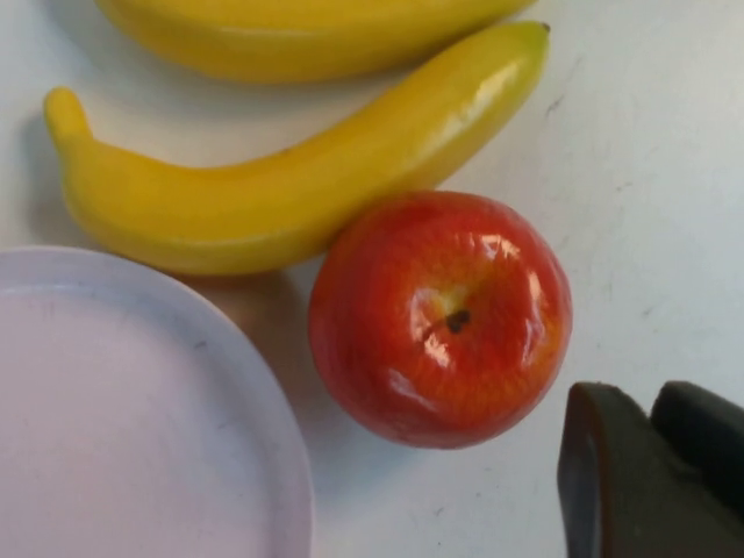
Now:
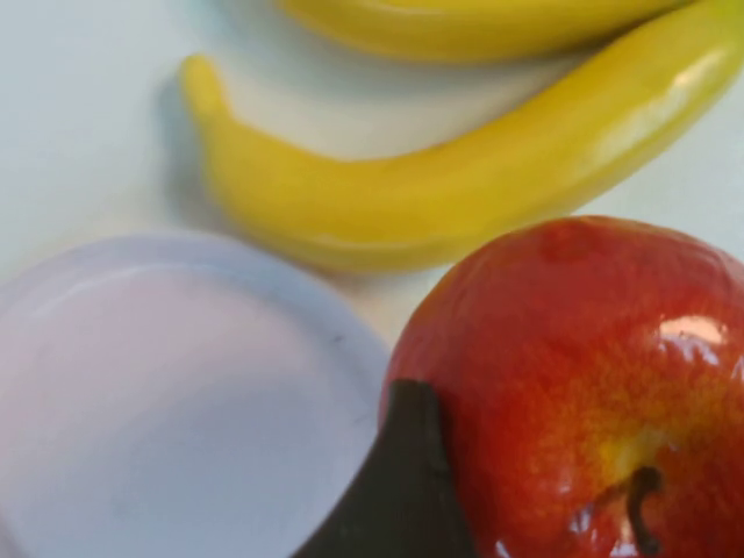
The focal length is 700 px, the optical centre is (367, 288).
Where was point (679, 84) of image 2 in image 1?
[483, 90]
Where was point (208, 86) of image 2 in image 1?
[70, 112]
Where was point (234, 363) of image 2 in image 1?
[98, 379]
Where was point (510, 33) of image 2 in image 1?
[343, 56]
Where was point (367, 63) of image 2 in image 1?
[223, 92]
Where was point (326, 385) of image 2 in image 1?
[192, 394]
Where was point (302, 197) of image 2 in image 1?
[160, 201]
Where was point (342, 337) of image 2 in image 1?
[207, 345]
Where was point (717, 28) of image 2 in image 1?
[512, 44]
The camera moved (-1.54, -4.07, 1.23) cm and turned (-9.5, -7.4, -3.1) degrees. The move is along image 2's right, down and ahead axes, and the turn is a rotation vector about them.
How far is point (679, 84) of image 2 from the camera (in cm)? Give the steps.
Match in image 1: (483, 90)
Lens distortion: small
With the camera's turn undone = (483, 90) rotated by (9.5, 7.4, 3.1) degrees = (605, -42)
Disparity in y = -42 - 84 = -126 px
Pixels from centre = -42 - 288 = -330 px
Depth = (focal length * move down - pixels from centre * move ahead) / disparity = (700 * (-4.07) - (-330) * 1.23) / (-126) = (-2849 - (-405.9)) / (-126) = -2443.1 / (-126) = 19.4 cm
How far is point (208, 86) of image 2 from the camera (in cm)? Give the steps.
Match in image 1: (70, 112)
Lens distortion: small
With the camera's turn undone = (70, 112) rotated by (9.5, 7.4, 3.1) degrees = (171, -21)
Disparity in y = -21 - 86 = -107 px
Pixels from centre = -21 - 288 = -309 px
Depth = (focal length * move down - pixels from centre * move ahead) / disparity = (700 * (-4.07) - (-309) * 1.23) / (-107) = (-2849 - (-380.07)) / (-107) = -2468.93 / (-107) = 23.1 cm
